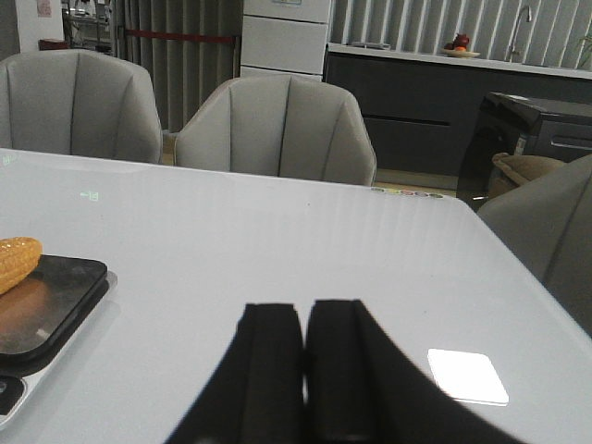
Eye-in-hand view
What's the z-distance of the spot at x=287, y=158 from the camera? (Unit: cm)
Somewhere near 117.7 centimetres.
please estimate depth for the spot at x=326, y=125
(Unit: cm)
The camera is 113.4 centimetres from the spot at x=326, y=125.
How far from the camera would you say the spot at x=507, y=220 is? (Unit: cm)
About 77.9 centimetres from the camera.
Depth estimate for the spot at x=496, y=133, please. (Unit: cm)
About 195.7 centimetres from the camera.
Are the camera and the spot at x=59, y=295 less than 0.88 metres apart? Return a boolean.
True
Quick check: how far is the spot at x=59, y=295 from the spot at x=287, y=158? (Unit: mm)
Roughly 831 millimetres.
